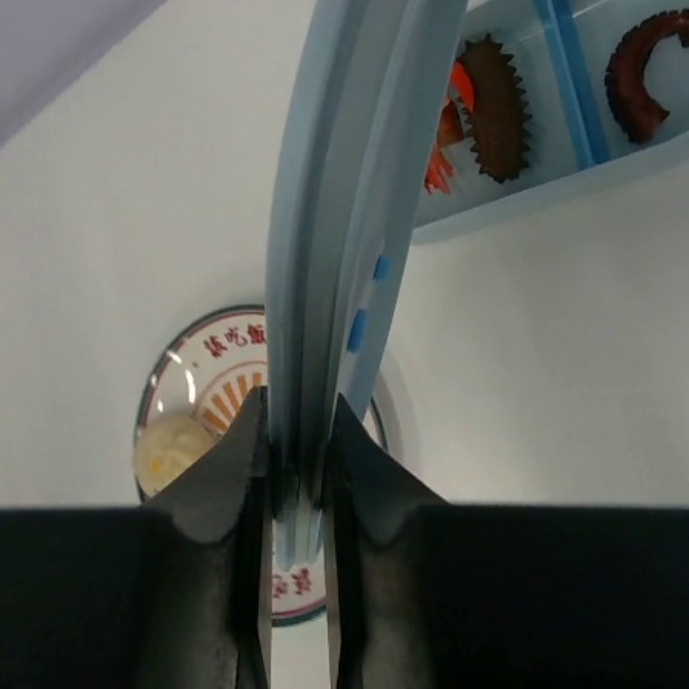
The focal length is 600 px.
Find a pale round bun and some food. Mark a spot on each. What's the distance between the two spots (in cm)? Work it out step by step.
Pale round bun: at (173, 442), depth ~ 39.2 cm
Food: at (497, 119), depth ~ 30.1 cm
Difference in the image plane ~ 25.6 cm
Depth difference = 39.2 - 30.1 = 9.1 cm
Straight-line distance = sqrt(difference in the image plane**2 + depth difference**2) = sqrt(25.6**2 + 9.1**2) = 27.2 cm
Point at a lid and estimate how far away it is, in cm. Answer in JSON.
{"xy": [379, 54], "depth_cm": 7.5}
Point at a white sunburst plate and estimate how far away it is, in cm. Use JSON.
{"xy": [206, 369], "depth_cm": 41.6}
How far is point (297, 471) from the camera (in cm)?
10.8
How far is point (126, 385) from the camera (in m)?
0.470
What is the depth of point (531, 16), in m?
0.297
